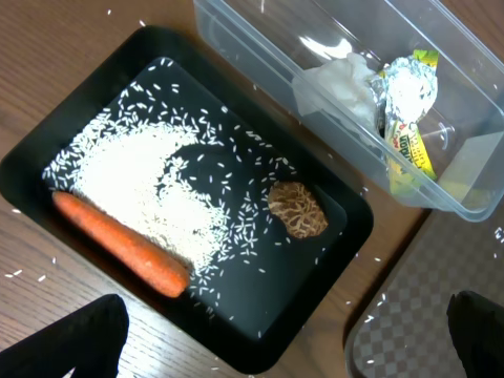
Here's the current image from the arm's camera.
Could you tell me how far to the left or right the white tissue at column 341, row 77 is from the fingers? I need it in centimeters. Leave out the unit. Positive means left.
-5.3

